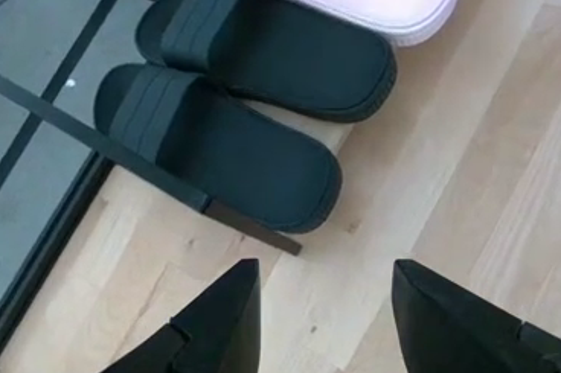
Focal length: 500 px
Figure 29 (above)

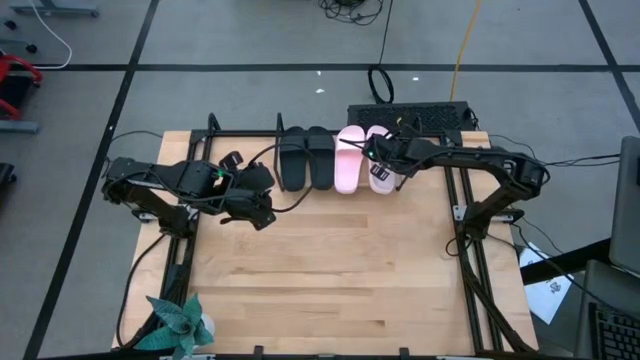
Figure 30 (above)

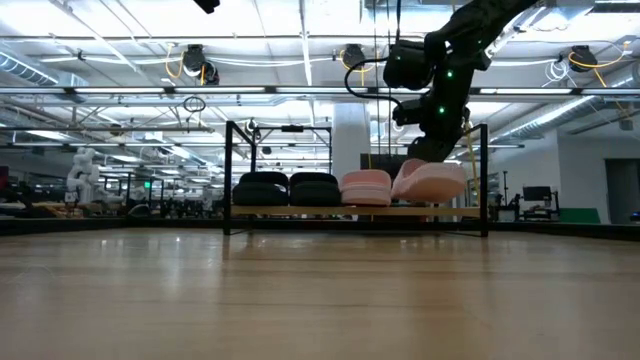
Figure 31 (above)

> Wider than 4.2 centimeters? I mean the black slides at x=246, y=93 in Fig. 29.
Yes.
